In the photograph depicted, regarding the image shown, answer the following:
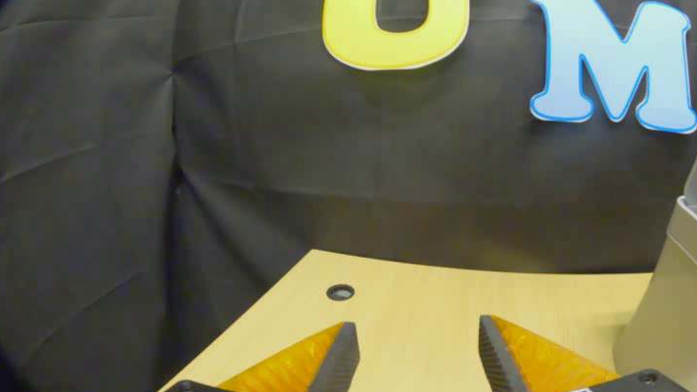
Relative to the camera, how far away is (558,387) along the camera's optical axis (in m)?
0.064

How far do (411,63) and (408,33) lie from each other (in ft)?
0.224

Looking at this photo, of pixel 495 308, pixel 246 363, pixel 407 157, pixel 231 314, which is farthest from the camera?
pixel 231 314

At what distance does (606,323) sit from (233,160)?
93.0cm

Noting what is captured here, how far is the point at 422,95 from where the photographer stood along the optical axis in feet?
1.790

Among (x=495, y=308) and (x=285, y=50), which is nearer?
(x=495, y=308)

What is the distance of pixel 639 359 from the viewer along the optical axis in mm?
223

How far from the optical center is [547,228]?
52.9 centimetres

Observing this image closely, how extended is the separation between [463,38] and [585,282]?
0.622m

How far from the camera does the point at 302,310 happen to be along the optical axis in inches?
21.40

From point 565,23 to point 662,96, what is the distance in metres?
0.254

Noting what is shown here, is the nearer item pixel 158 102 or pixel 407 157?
pixel 407 157

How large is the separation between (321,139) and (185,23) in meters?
0.648

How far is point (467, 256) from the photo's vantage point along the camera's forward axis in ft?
2.027

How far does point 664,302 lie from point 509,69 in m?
0.500

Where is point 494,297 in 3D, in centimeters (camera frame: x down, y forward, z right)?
(22.6, 52.4, 27.1)

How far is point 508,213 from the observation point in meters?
0.552

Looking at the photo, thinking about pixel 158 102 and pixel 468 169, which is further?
pixel 158 102

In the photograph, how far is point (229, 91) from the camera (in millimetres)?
722

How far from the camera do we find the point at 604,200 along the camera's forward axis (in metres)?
0.461

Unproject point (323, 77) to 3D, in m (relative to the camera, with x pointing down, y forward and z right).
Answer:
(-0.276, 0.612, -0.061)

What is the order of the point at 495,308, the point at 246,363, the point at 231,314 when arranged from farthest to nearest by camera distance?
1. the point at 231,314
2. the point at 495,308
3. the point at 246,363

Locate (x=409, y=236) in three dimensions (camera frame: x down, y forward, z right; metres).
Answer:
(0.100, 0.655, 0.129)
